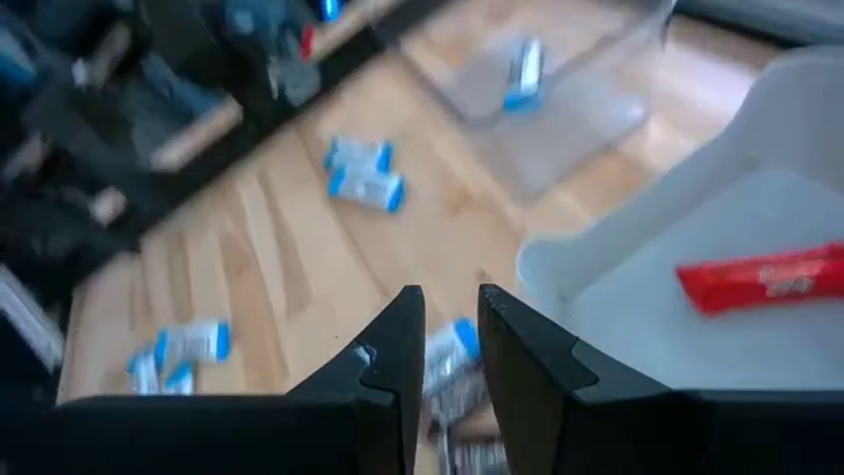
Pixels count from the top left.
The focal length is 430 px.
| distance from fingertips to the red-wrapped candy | 20.0 centimetres. |
